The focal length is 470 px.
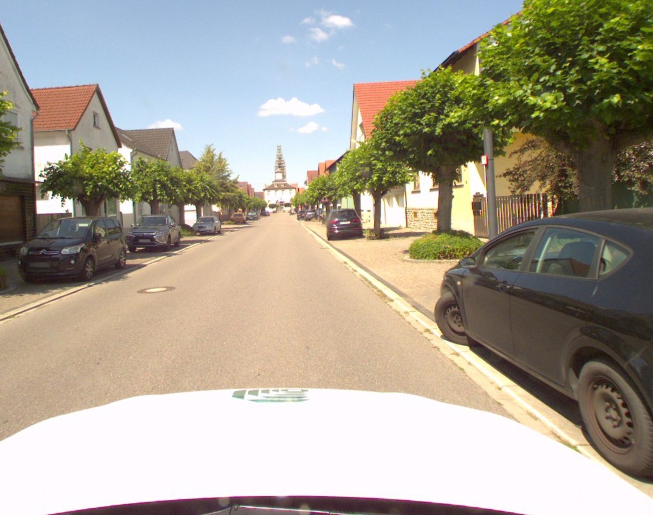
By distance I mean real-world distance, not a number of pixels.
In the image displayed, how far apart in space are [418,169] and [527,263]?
34.0ft

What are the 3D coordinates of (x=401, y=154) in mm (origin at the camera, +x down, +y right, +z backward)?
(-2991, 2111, -13870)

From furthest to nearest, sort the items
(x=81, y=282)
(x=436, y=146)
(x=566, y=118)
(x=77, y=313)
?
1. (x=436, y=146)
2. (x=81, y=282)
3. (x=77, y=313)
4. (x=566, y=118)

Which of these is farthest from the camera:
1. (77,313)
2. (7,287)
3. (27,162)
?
(27,162)

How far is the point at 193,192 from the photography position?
3183cm

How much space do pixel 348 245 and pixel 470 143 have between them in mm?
8266

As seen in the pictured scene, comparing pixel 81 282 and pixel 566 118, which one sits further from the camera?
pixel 81 282

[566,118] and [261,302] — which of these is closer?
[566,118]

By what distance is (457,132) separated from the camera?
12127mm

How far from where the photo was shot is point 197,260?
1562 cm

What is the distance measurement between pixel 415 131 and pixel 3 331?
9675 mm

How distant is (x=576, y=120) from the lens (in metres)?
5.89

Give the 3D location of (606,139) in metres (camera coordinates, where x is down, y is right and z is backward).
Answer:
(-1.60, 3.72, -6.79)

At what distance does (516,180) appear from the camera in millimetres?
14211

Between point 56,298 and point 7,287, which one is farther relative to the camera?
point 7,287

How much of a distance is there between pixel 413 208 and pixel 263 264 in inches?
662

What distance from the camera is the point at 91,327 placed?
6.37 metres

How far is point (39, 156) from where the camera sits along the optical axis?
2148cm

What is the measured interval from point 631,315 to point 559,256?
0.92 meters

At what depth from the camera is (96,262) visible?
466 inches

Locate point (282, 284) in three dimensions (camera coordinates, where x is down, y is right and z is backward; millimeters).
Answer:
(535, -989, -9874)

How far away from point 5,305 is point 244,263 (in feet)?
21.4

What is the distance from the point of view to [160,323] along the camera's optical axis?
21.2ft
